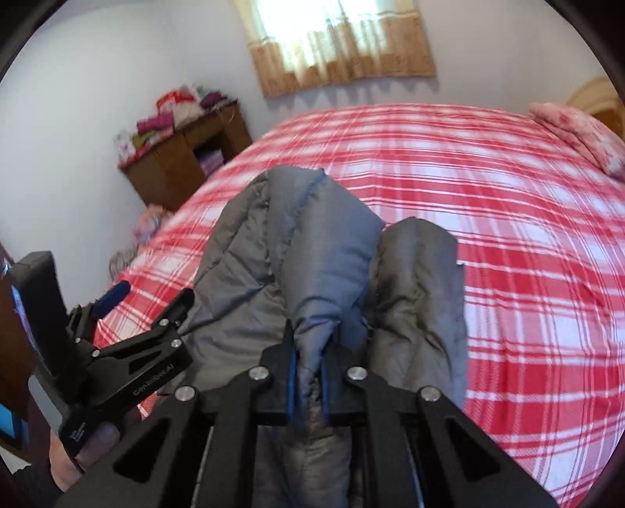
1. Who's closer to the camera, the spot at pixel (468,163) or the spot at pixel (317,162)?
spot at pixel (468,163)
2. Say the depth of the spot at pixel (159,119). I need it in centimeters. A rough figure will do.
136
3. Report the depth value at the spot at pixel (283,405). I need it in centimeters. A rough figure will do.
7
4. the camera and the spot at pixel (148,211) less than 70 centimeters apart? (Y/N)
N
